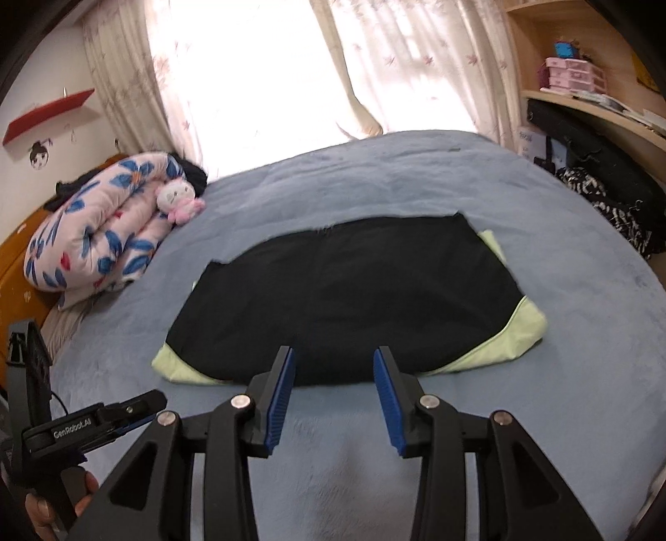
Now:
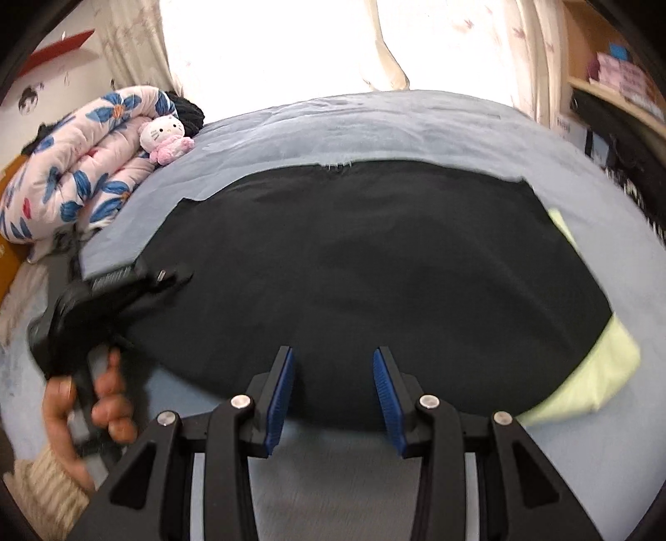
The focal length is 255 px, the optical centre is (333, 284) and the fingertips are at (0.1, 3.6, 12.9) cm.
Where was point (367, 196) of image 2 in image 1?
[344, 250]
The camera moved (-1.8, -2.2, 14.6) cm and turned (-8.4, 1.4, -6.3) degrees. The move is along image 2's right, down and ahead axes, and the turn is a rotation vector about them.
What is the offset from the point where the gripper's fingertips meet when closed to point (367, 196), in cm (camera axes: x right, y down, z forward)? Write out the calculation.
In image 1: (344, 250)
Lens distortion: too large to triangulate
Estimated depth ≈ 24.7 cm
Right of the camera ≈ 3.5 cm
Down from the camera ≈ -9.0 cm
Offset = (right, down, depth) - fingertips = (3.5, -9.0, 24.7) - (0.1, 3.6, 12.9) = (3.4, -12.6, 11.8) cm
Between the fingers? no
